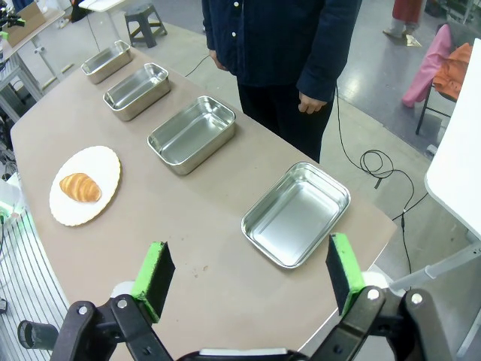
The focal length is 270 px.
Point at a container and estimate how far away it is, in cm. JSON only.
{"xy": [297, 214], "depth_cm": 50.6}
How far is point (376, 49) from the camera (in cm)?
214.3
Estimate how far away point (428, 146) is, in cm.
156.1
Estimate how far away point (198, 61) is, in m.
2.230
